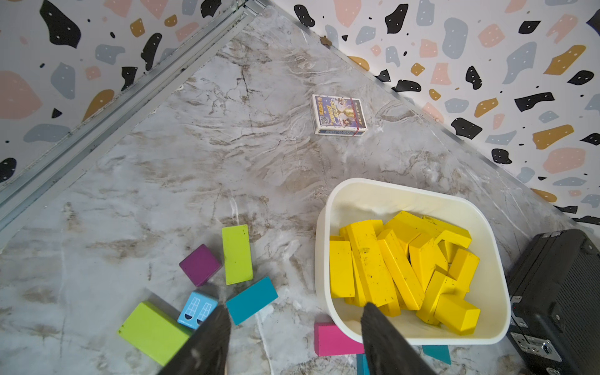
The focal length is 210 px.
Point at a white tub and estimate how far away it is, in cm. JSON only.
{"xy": [361, 199], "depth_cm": 28.7}
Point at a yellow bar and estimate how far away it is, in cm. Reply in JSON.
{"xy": [340, 253], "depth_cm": 24.9}
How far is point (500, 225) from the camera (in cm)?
37.9
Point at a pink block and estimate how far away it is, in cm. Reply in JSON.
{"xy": [332, 342], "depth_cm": 23.5}
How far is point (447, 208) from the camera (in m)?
0.296
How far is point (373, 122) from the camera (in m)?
0.369
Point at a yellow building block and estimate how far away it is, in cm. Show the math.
Location: (457, 314)
Opposite edges: (448, 328), (464, 300)
Span in the image = √((464 − 448)² + (328 − 300)²) = 32 px
Actual span ≈ 3.4 cm
Distance = focal length × actual span ÷ span in the image = 210 × 3.4 ÷ 32 = 22.3 cm
